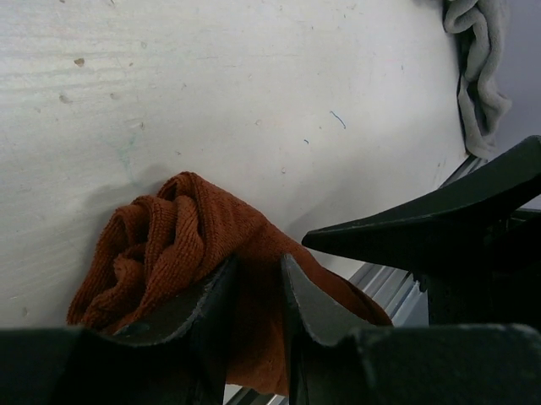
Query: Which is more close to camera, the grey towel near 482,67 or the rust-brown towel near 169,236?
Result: the rust-brown towel
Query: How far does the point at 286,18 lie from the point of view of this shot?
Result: 20.2 cm
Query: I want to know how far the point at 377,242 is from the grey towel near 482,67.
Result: 41.7 cm
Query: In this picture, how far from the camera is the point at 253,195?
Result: 19.3 cm
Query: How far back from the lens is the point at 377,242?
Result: 17.8 cm
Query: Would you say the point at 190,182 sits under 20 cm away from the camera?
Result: yes
